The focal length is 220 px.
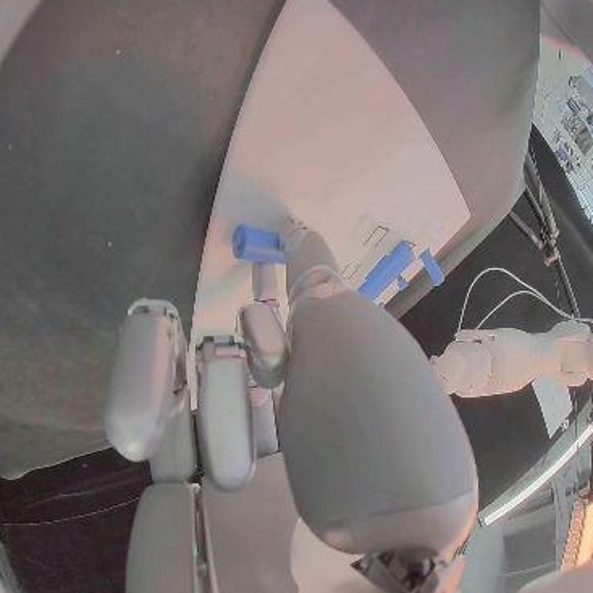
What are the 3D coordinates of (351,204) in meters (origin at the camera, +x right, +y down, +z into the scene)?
(0.036, -0.049, 0.138)

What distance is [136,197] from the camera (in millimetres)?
75

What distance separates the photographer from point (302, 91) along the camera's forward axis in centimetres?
7.3

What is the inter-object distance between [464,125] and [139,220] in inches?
8.51

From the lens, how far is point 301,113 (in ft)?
0.262

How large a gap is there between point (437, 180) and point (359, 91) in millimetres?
127

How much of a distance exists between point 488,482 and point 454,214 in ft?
3.918

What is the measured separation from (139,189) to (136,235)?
0.80 inches

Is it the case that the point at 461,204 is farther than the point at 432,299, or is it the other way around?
the point at 432,299

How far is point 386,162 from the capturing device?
12.1cm

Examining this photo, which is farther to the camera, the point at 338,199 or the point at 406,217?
the point at 406,217

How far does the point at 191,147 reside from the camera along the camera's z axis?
0.244ft

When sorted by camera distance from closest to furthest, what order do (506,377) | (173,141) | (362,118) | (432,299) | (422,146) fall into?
1. (173,141)
2. (362,118)
3. (422,146)
4. (506,377)
5. (432,299)

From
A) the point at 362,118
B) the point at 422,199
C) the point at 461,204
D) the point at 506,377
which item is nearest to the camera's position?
the point at 362,118

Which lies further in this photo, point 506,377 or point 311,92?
point 506,377

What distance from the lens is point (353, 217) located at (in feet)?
0.488

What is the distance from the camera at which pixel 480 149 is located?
0.504 ft

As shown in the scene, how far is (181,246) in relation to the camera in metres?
0.107

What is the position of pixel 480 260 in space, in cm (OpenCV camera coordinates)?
(62.8, -11.2, 58.3)

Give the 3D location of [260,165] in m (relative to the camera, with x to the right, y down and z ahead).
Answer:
(-0.016, -0.046, 0.091)

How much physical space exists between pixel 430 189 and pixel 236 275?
17.6cm

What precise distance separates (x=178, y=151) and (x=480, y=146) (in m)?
0.248

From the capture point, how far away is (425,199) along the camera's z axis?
6.95 inches
